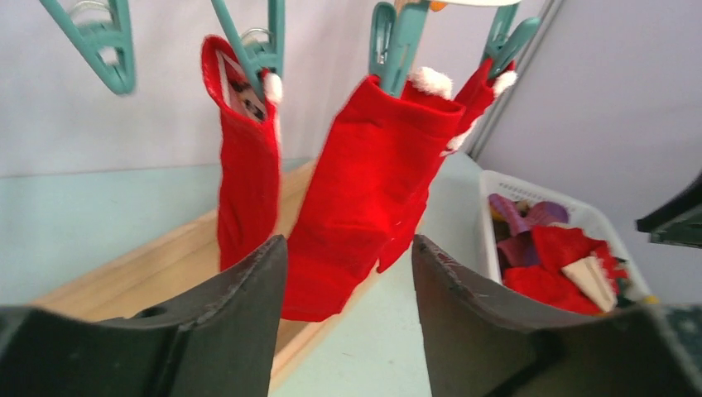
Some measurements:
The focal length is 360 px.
Measured along the approach axis, the fingertips are short of the red sock seen at x=373, y=161 by seventy-three millimetres.
The camera sees the teal clothespin seen at x=396, y=35 at a depth of one hundred seventy-three millimetres.
The approach-axis offset between the TCP and the teal clip seen at x=259, y=55 is seventy-two millimetres.
